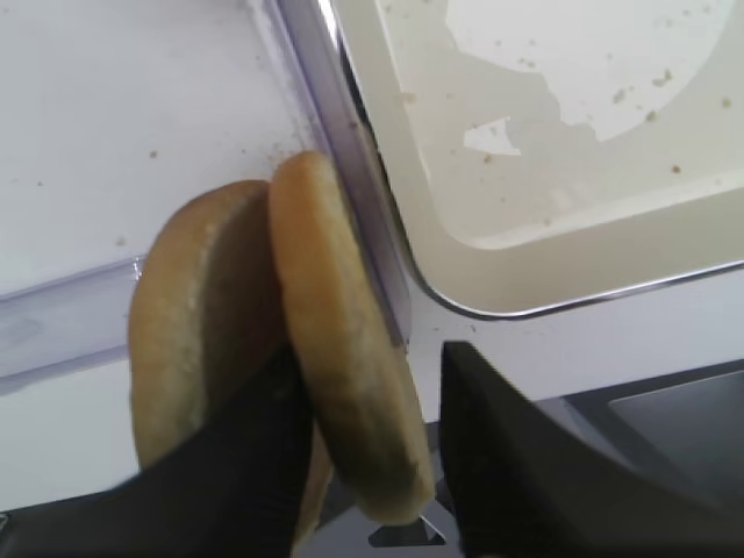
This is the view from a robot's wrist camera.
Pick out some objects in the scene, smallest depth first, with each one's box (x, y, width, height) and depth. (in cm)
- white plastic tray: [336, 0, 408, 317], 16.6 cm
- clear plastic strip: [0, 258, 143, 120], 20.0 cm

